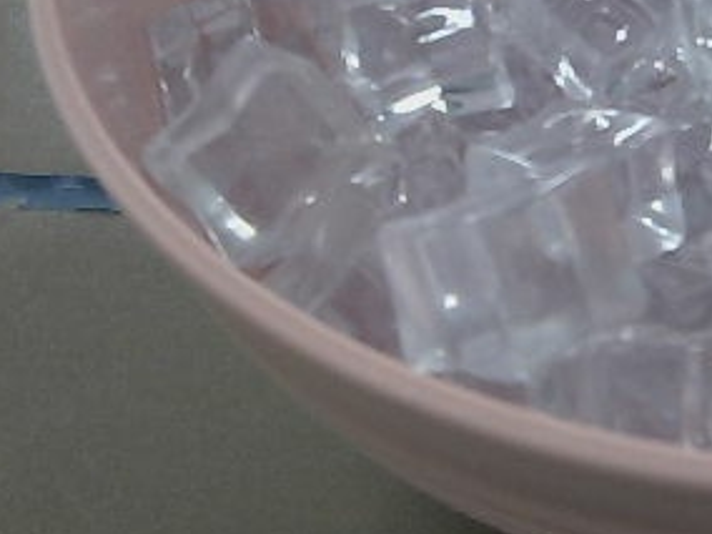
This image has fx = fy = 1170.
pixel (317, 206)/pixel (635, 450) closer to camera: pixel (635, 450)
range to pixel (302, 457): 217 millimeters
pixel (379, 322) observed depth: 149 millimeters
closest between pixel (294, 161) and pixel (21, 407): pixel (294, 161)
pixel (369, 8) distance from viewpoint: 185 millimeters
pixel (294, 161) to pixel (379, 322) dist: 29 millimeters
